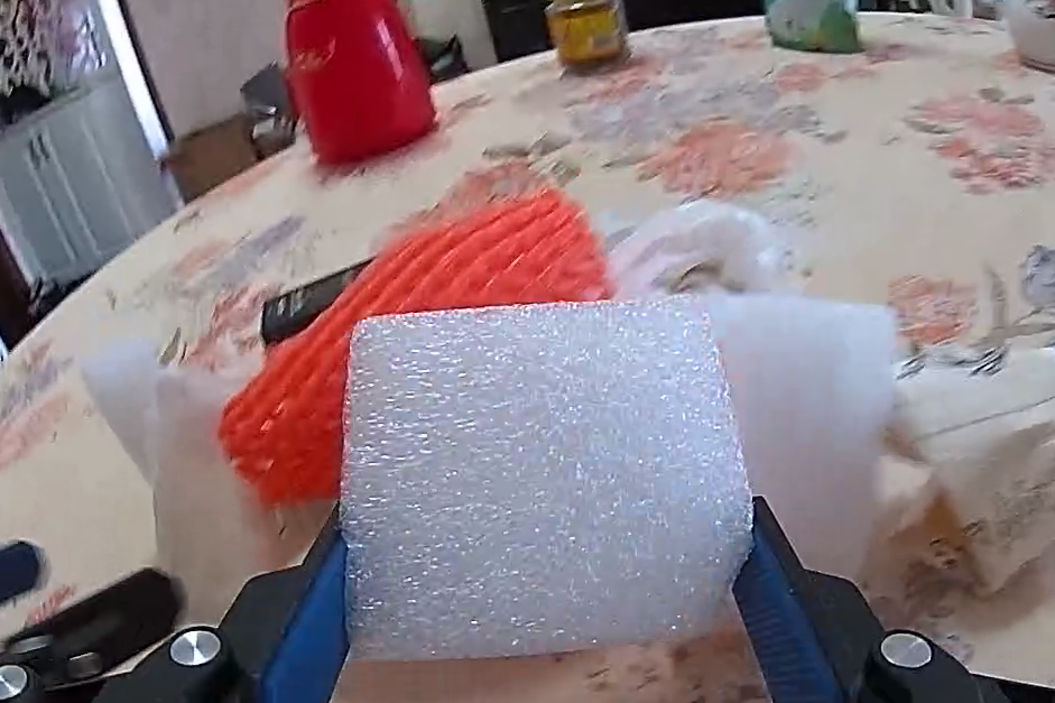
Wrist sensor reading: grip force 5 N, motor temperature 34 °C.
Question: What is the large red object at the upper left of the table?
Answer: A red jug or flask

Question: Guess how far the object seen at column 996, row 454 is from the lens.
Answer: 147 mm

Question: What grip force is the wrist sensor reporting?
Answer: The wrist sensor reports a grip force of 5 N.

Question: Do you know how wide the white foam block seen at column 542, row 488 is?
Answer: 70 mm

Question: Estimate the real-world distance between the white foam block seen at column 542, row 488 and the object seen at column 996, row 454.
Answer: 117 mm

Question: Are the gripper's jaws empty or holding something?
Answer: Holding something

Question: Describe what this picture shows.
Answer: A gripper with blue pads holds a white foam block over a table with a floral cover, with orange-red netting, clear plastic and a few containers behind it.

